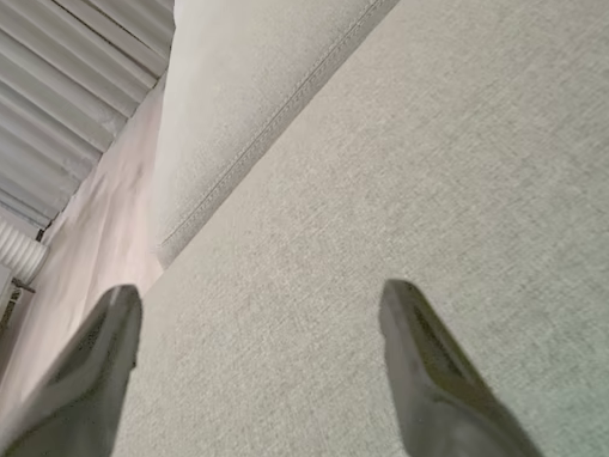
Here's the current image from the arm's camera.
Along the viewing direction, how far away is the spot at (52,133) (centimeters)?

374.9

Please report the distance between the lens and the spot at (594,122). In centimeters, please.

20.0

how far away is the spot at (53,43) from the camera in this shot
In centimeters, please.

349.3

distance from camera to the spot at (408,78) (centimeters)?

31.3

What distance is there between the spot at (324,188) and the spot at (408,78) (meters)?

0.071

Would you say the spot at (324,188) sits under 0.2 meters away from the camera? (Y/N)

N

